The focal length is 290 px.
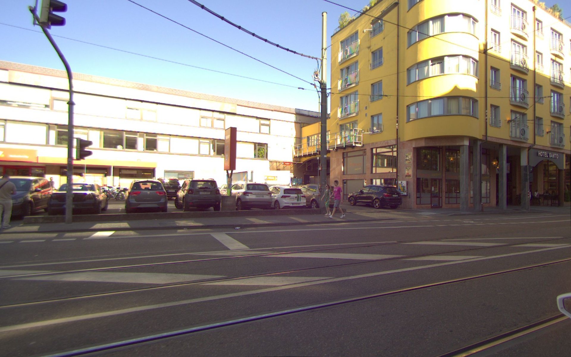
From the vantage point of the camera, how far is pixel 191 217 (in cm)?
1330

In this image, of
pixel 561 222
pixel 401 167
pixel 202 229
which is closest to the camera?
pixel 202 229

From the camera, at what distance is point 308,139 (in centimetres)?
3713

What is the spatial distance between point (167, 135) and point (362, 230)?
84.7 feet

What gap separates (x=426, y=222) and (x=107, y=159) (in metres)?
26.0

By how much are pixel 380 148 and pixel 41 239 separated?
79.7 feet

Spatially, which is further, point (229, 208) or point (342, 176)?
point (342, 176)

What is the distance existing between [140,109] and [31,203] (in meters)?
19.5

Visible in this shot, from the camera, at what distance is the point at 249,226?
12043 mm

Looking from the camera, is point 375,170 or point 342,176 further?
point 342,176

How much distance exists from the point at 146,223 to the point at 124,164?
18292 mm

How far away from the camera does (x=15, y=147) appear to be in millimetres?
24619

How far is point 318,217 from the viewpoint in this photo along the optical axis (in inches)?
579

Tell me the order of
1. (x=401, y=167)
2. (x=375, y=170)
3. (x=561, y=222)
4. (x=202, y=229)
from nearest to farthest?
1. (x=202, y=229)
2. (x=561, y=222)
3. (x=401, y=167)
4. (x=375, y=170)

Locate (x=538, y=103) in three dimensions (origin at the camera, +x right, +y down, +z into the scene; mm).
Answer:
(22048, -6508, 25708)

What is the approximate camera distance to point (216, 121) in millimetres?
33347

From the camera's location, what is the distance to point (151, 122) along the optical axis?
29639mm

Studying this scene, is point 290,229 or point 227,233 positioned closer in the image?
point 227,233

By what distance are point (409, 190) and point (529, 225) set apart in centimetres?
968

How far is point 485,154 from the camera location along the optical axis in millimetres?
27091

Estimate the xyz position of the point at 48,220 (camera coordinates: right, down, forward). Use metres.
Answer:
(-8.82, 1.42, 10.79)

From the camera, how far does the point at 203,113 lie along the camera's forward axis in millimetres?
32582

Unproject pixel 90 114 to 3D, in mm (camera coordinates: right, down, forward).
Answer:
(-18292, -5946, 27215)
